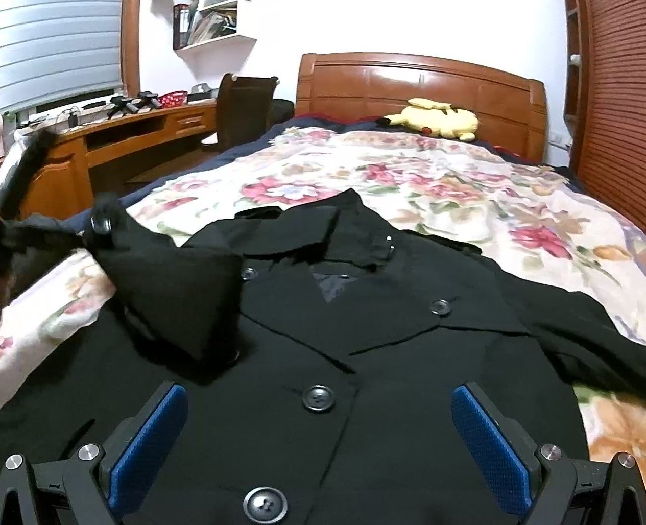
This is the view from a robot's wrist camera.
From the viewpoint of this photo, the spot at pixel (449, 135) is one hundred thirty-one centimetres away.
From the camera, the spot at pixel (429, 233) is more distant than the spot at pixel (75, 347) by twenty-six centimetres.
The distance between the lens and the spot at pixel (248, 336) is twenty-six centimetres.
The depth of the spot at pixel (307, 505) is thirteen centimetres.
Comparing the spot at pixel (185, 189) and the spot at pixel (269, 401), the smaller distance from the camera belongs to the spot at pixel (269, 401).
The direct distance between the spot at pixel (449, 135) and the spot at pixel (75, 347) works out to one hundred fifty-two centimetres.
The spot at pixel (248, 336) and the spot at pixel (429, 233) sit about thirty-four centimetres from each other.
